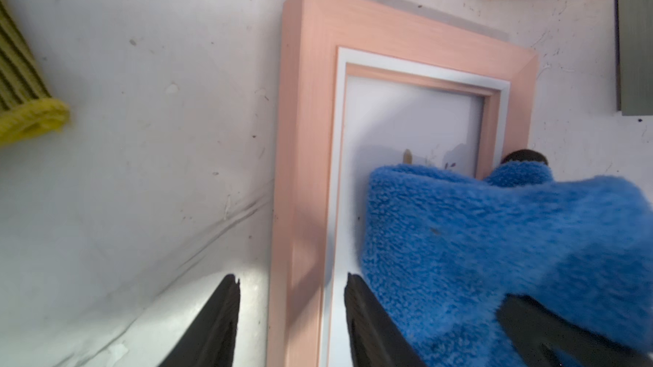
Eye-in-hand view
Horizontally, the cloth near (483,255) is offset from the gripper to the right.
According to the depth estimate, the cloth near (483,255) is 10 cm from the camera.
